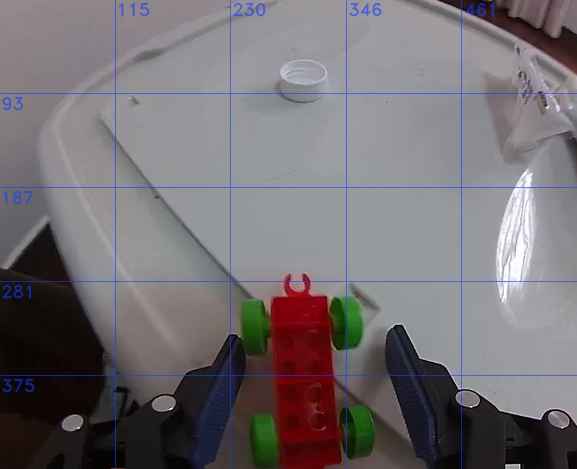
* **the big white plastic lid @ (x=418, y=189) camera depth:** 15.9 cm
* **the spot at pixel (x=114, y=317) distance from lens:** 13.4 cm
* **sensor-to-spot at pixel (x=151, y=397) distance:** 11.6 cm
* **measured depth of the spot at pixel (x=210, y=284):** 14.1 cm
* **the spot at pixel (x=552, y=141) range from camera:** 17.3 cm
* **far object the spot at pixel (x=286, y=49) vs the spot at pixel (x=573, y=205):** the spot at pixel (x=286, y=49)
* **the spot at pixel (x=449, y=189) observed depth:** 15.8 cm
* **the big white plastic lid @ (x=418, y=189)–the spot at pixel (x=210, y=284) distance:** 11.3 cm
